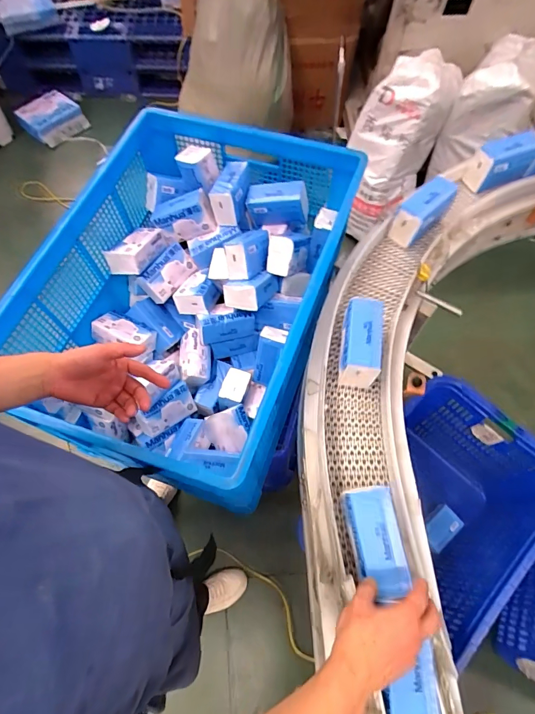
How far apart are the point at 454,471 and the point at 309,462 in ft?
3.066

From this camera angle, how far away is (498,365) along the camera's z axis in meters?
1.781

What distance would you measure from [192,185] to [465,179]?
0.659 metres

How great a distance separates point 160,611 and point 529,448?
115.3cm

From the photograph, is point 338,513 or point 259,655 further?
point 259,655

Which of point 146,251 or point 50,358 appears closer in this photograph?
point 50,358

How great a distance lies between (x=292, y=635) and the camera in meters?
1.085

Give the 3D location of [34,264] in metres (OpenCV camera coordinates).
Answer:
(-0.466, -0.180, 0.758)

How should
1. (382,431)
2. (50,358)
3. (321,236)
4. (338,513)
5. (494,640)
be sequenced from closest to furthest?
(50,358), (338,513), (382,431), (321,236), (494,640)

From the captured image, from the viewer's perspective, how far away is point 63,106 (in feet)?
7.227

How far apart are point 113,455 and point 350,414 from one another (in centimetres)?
41.5

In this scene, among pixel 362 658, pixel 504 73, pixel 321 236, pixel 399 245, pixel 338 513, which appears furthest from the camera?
pixel 504 73

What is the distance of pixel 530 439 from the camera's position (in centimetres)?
116.0

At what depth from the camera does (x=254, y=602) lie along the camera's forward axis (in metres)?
1.175

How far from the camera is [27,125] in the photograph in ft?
6.977

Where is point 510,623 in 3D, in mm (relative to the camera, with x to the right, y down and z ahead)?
(703, 777, 1092)

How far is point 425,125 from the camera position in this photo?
1.536 meters

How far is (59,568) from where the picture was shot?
286 mm

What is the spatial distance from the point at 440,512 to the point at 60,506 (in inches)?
50.58

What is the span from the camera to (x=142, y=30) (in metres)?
2.182

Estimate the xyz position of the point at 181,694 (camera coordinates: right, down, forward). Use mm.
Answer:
(-250, 980, 1026)

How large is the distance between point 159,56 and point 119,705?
2.731 m

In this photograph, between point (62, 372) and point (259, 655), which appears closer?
point (62, 372)
